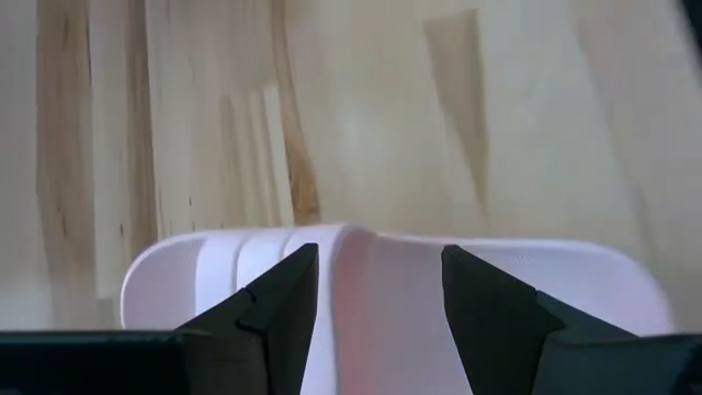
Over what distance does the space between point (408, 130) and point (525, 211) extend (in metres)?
0.08

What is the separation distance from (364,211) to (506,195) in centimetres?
7.8

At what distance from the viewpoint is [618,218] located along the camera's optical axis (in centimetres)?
18.4

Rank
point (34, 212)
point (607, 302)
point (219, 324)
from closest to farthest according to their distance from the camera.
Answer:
point (219, 324)
point (607, 302)
point (34, 212)

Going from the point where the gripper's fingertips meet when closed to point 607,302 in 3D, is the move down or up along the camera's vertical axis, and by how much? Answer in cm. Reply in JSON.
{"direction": "down", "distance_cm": 3.1}

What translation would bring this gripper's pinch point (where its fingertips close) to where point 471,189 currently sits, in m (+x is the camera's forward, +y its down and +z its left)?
(0.088, -0.025, -0.055)

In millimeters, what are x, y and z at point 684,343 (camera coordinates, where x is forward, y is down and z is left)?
(36, 15, -34)

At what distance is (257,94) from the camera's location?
22.6 cm

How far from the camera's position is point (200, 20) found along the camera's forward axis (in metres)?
0.24

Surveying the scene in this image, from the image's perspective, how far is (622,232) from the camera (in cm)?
18.2

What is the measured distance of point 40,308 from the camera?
0.23 metres

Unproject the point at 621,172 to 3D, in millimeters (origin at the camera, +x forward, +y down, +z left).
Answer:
(187, -15, -142)

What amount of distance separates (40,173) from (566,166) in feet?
1.10

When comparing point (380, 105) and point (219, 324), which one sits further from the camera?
point (380, 105)

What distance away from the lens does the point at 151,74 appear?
0.24 metres

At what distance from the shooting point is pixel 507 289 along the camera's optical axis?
0.245 feet

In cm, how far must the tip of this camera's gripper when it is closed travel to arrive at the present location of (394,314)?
8.6

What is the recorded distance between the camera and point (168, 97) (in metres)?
0.24

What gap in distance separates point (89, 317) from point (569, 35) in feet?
1.09

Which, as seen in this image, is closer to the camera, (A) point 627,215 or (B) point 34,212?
(A) point 627,215

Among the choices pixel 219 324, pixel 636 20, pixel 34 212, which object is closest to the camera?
pixel 219 324

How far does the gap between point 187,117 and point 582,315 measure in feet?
0.78

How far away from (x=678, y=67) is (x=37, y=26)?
42.0 cm

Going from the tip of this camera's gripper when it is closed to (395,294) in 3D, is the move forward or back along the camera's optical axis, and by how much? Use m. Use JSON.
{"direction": "forward", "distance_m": 0.077}

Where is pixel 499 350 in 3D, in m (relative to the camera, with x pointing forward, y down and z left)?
(0.071, 0.030, -0.029)

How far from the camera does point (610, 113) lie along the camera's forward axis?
0.19 meters

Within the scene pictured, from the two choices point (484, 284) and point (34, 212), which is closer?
point (484, 284)
